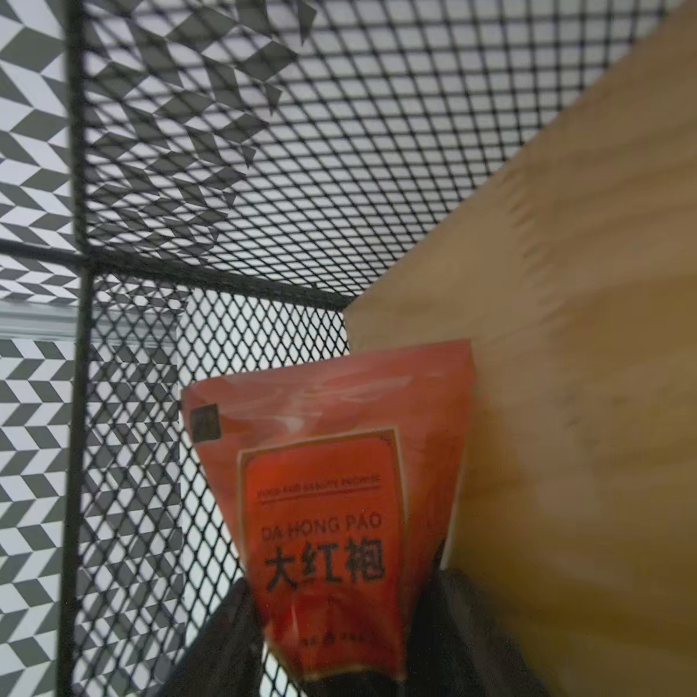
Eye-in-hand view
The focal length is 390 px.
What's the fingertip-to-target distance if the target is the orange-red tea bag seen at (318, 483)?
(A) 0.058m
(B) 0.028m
(B)
